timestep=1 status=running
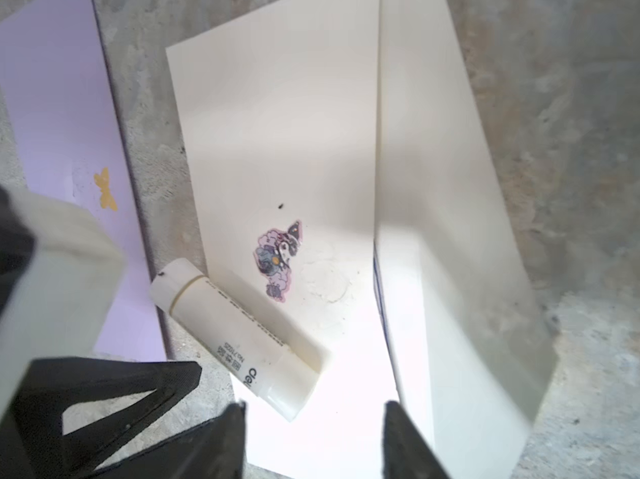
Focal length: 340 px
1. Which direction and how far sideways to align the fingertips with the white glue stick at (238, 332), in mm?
31 millimetres to the left.
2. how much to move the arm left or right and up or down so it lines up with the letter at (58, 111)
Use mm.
156 millimetres to the left, 52 millimetres up.
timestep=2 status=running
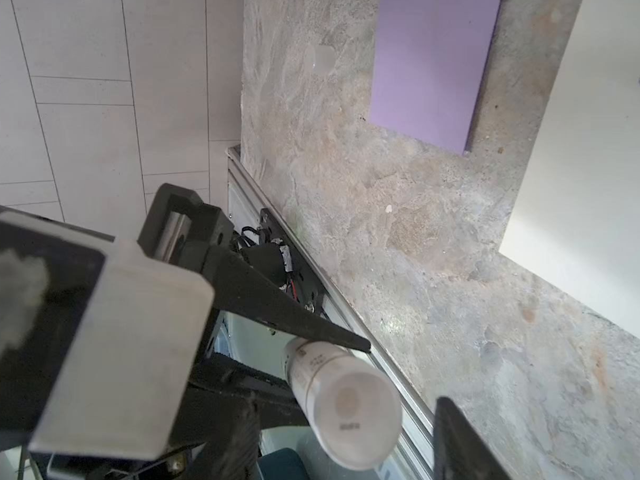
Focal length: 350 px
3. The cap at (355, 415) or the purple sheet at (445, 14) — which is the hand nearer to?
The cap.
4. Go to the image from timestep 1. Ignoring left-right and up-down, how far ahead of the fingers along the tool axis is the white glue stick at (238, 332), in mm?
65 millimetres.
